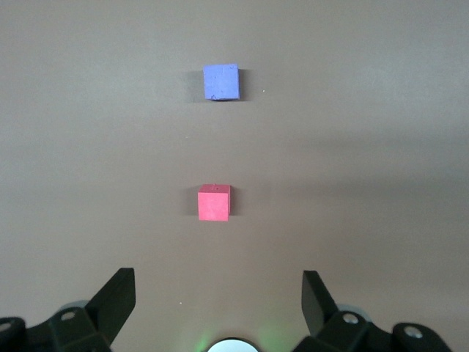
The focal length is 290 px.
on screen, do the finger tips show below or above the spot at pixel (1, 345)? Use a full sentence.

The finger tips appear above the spot at pixel (1, 345) in the picture.

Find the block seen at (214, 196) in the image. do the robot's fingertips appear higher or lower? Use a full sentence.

The robot's fingertips are lower in the image.

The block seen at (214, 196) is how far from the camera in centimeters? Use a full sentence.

Seen from the camera, the block seen at (214, 196) lies at a depth of 56.5 centimetres.

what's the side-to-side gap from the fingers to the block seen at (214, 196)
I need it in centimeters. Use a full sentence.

The left/right displacement of the block seen at (214, 196) relative to the tool tip is 3.5 centimetres to the left.

